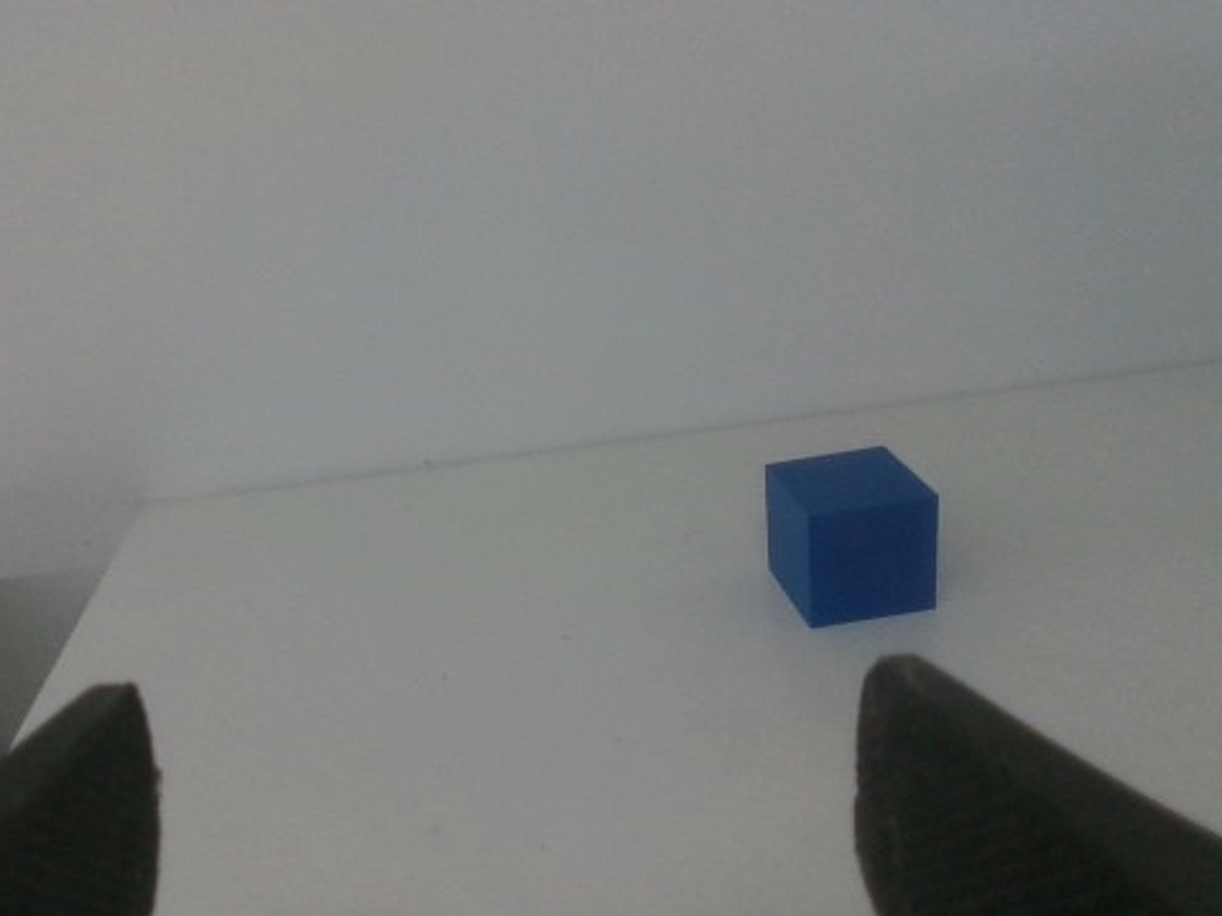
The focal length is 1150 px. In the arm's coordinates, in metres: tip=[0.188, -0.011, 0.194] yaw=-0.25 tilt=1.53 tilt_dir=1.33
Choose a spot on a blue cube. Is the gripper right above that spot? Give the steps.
Blue cube: pixel (850, 539)
Spot straight below the gripper: below the picture
Error right in the picture ≈ 0.117 m
Error up in the picture ≈ 0.281 m
Picture right, in the arm's axes = (cos(yaw), sin(yaw)) = (cos(-0.25), sin(-0.25)) = (0.969, -0.247)
Picture up, in the arm's axes = (-sin(yaw), cos(yaw)) = (0.247, 0.969)
Move = error right × picture right + error up × picture up = 0.117 × (0.969, -0.247) + 0.281 × (0.247, 0.969) = (0.183, 0.243) m
Goal = tip + move = (0.188, -0.011) + (0.183, 0.243) = (0.371, 0.232) m
Length of the move = √(0.183² + 0.243²) = 0.304 m
Lined up (within 0.02 m)? 0.304 ≥ 0.02, so no
